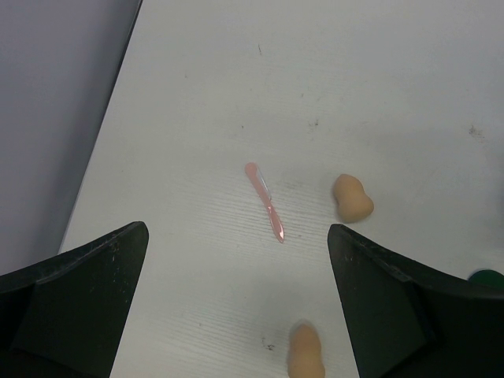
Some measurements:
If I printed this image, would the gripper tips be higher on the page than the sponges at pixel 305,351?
yes
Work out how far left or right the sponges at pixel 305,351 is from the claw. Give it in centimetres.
right 6.3 cm
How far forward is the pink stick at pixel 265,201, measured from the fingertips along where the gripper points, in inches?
5.9 in
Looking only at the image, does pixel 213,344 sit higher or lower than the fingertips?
lower
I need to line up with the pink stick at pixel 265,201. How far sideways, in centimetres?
right 2.5 cm
